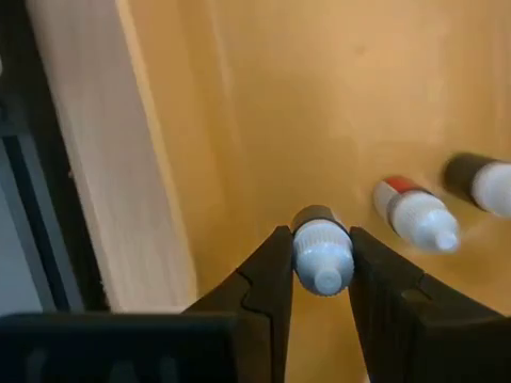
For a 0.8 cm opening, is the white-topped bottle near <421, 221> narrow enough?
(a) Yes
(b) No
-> (b)
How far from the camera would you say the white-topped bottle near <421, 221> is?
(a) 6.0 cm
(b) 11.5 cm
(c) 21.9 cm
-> (b)
